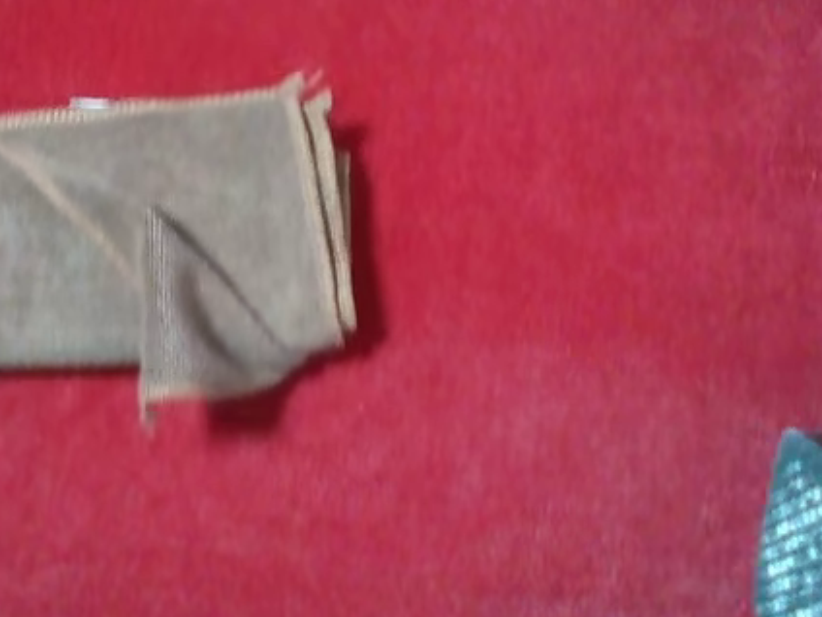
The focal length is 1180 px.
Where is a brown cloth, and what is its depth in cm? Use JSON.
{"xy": [86, 235], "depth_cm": 39.6}
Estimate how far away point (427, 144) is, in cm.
42.1
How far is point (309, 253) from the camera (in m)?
0.394
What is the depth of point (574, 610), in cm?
39.6
